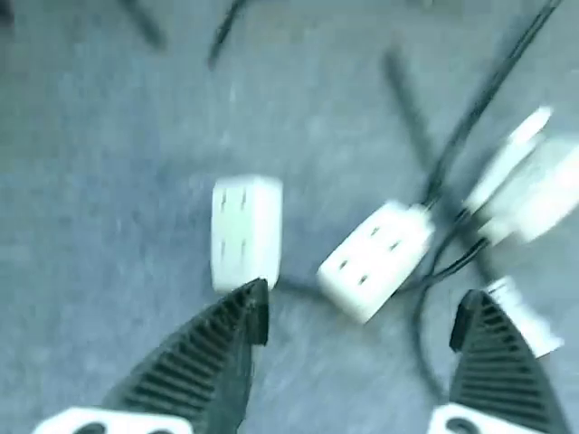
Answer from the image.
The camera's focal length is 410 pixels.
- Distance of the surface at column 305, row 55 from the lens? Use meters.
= 0.217
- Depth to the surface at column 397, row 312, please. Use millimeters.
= 199
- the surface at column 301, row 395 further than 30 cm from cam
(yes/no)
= No
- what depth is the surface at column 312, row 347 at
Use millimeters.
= 197
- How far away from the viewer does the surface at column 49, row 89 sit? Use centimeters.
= 21.8
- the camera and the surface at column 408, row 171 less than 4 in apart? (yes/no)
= No
